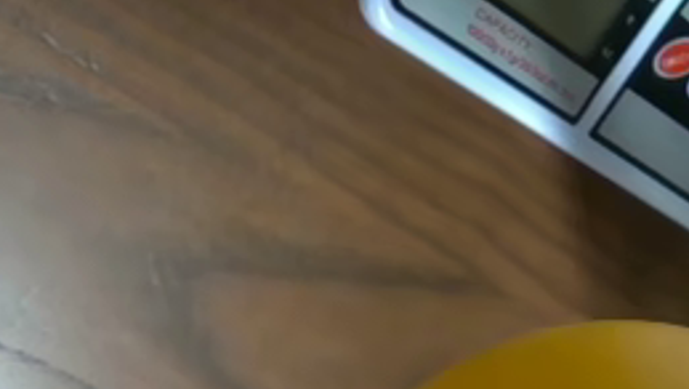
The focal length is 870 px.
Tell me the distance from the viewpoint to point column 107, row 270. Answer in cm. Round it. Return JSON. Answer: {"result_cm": 23}
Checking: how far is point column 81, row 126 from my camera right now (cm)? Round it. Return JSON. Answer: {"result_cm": 22}
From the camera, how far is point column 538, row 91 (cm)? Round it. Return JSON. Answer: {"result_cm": 24}
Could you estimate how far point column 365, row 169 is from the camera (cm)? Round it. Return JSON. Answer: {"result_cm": 25}
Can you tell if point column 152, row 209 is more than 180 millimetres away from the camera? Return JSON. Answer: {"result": true}
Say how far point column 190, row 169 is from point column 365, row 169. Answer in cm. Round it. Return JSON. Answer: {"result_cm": 5}
